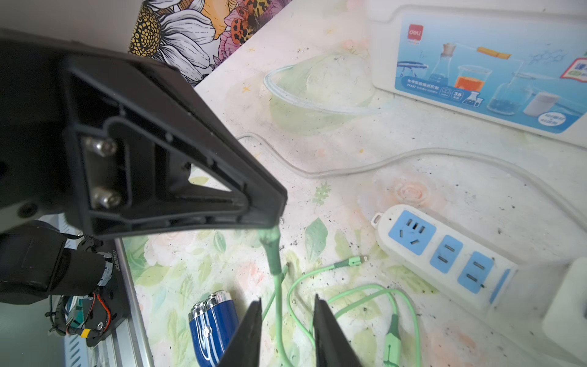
**Estimate how far the green plug at (392, 348) sits to the left or right of the gripper tips. Round it.**
It's 10 cm to the right.

**What advance is still needed to bring the fingertips level with the white charger block at (529, 301)? Round it.**
Estimated 5 cm.

**how far is the white charger block at (529, 301) off the gripper centerline, left or right? Round it.**
Around 20 cm to the right.

**how far forward along the tool axis is the green plug at (392, 348) relative to the finger tips
Round it.**
About 6 cm along the axis.

**In the wrist image, what vertical offset does the green plug at (392, 348) have from the end effector's pointing axis? Round it.**
Looks like 13 cm down.

